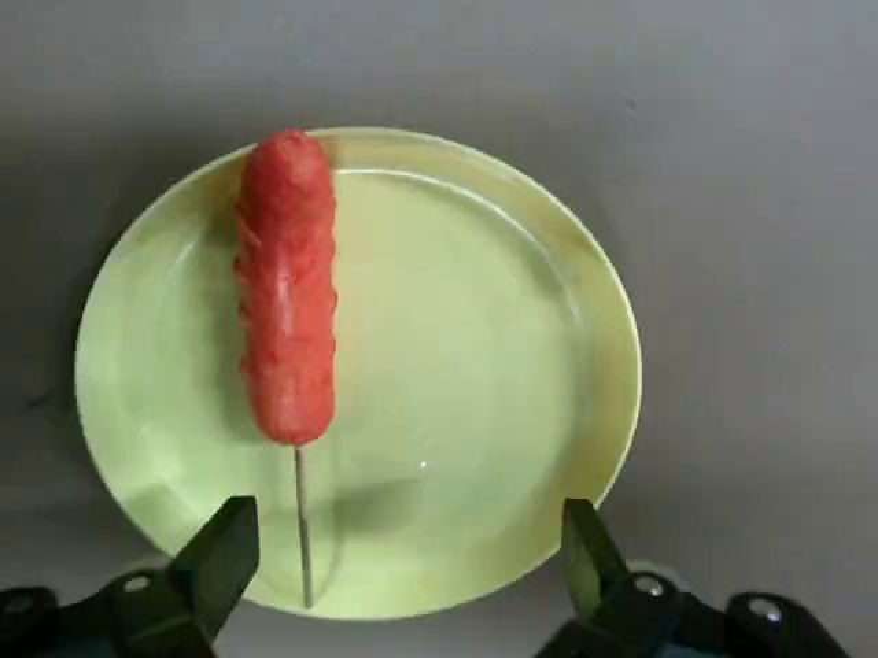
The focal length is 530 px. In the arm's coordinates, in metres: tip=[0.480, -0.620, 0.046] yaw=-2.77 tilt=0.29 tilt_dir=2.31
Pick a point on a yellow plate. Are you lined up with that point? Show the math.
Yellow plate: at (453, 411)
Going straight down, the gripper lands at: (408, 427)
Gap right in the picture ≈ 0.017 m
Gap up in the picture ≈ 0.005 m
Picture right, in the arm's axes = (cos(yaw), sin(yaw)) = (cos(-2.77), sin(-2.77)) = (-0.932, -0.363)
Picture up, in the arm's axes = (-sin(yaw), cos(yaw)) = (0.363, -0.932)
Move = gap right × picture right + gap up × picture up = 0.017 × (-0.932, -0.363) + 0.005 × (0.363, -0.932) = (-0.014, -0.011) m
New position = tip + move = (0.480, -0.620) + (-0.014, -0.011) = (0.466, -0.631) m
Distance to move = √((-0.014)² + (-0.011)²) = 0.018 m
Lined up (within 0.02 m)? 0.018 < 0.02, so yes
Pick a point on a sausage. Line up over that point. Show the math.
Sausage: at (288, 287)
Going straight down, the gripper lands at: (408, 427)
Gap right in the picture ≈ -0.030 m
Gap up in the picture ≈ 0.065 m
Picture right, in the arm's axes = (cos(yaw), sin(yaw)) = (cos(-2.77), sin(-2.77)) = (-0.932, -0.363)
Picture up, in the arm's axes = (-sin(yaw), cos(yaw)) = (0.363, -0.932)
Move = gap right × picture right + gap up × picture up = -0.030 × (-0.932, -0.363) + 0.065 × (0.363, -0.932) = (0.052, -0.050) m
New position = tip + move = (0.480, -0.620) + (0.052, -0.050) = (0.532, -0.670) m
Distance to move = √(0.052² + (-0.050)²) = 0.072 m
Lined up before the move (within 0.02 m)? 0.072 ≥ 0.02, so no
